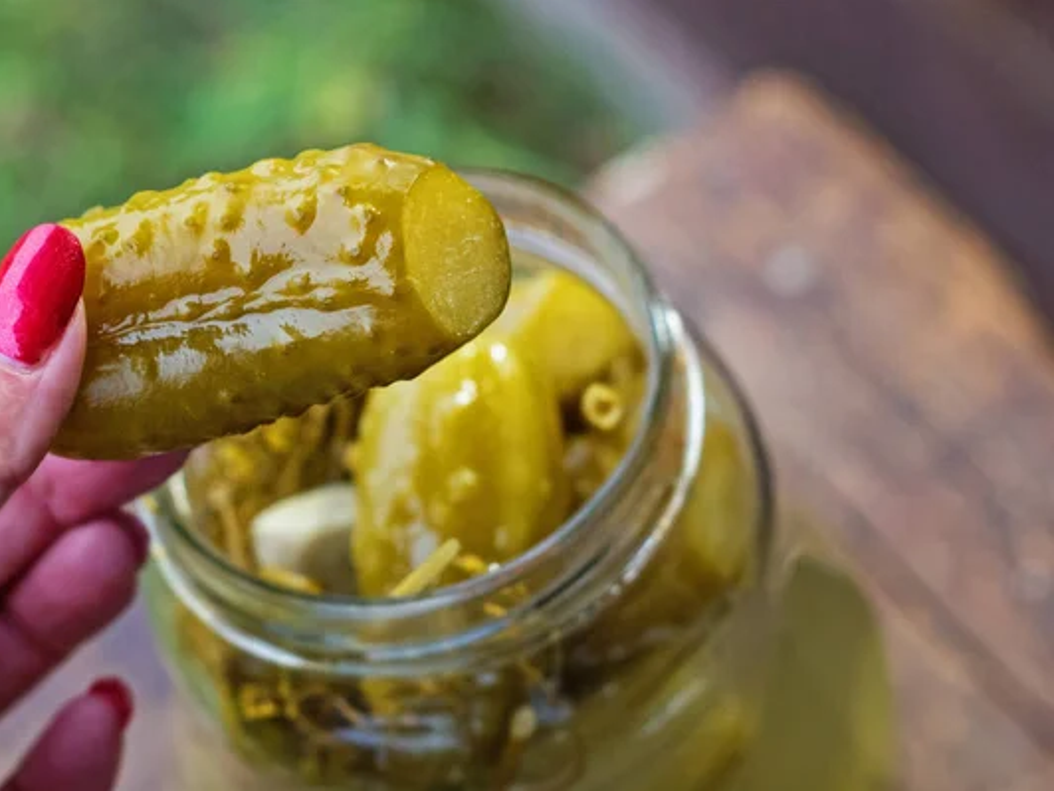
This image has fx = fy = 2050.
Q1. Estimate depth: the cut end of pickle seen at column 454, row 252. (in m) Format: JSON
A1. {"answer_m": 0.235}

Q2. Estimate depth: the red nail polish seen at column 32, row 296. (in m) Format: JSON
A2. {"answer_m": 0.240}

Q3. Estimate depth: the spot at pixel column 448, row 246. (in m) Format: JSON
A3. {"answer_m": 0.235}

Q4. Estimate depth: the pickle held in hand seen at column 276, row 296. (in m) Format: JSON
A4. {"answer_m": 0.239}

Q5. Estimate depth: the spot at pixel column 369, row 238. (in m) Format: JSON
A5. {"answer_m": 0.235}

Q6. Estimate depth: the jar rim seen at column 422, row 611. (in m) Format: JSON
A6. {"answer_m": 0.273}

